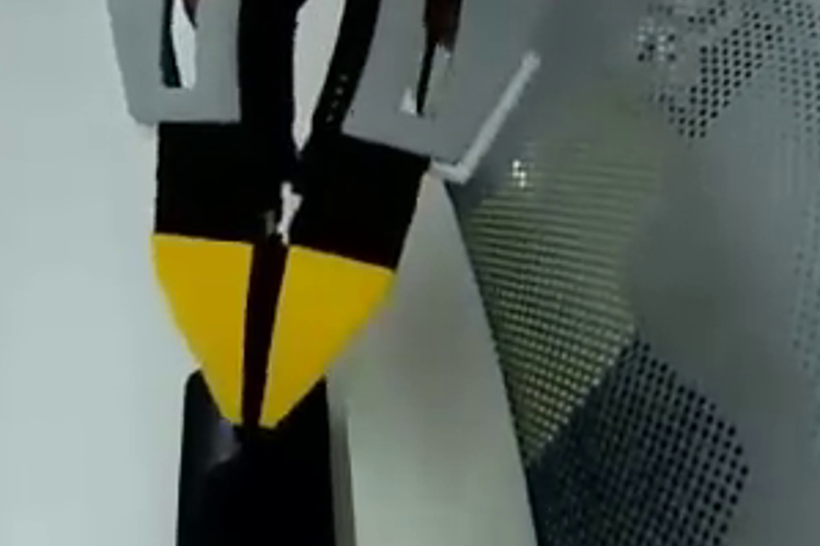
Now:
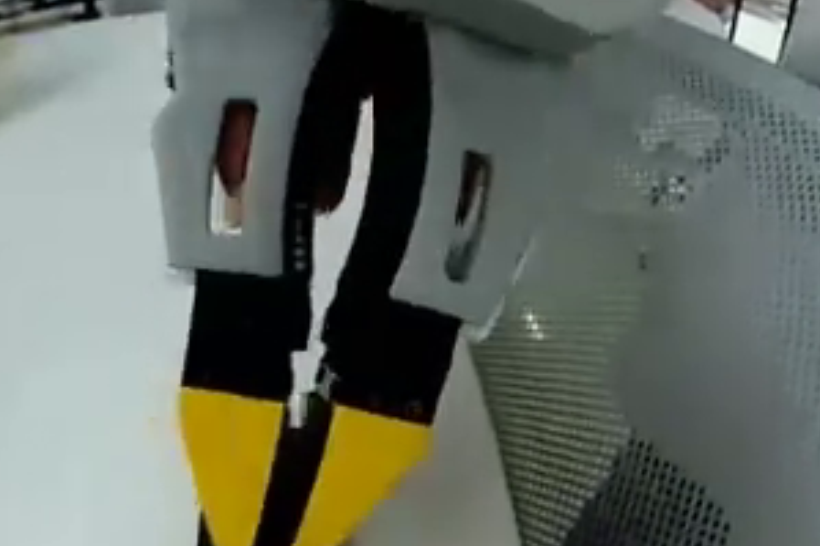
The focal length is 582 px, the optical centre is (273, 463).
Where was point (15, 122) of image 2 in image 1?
out of view
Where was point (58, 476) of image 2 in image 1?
[26, 427]
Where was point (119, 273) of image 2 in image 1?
[68, 179]
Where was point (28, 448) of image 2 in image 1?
out of view
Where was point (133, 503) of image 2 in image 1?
[106, 451]
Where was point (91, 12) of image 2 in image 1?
out of view
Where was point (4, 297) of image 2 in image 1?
out of view
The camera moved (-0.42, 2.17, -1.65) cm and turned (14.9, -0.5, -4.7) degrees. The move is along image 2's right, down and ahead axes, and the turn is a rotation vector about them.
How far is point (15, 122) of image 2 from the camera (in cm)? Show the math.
Same point in image 1: out of view, so can't triangulate
Depth ≈ 45.3 cm
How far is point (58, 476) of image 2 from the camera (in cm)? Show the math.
Same point in image 1: (26, 427)
Lens distortion: too large to triangulate
Depth ≈ 17.9 cm
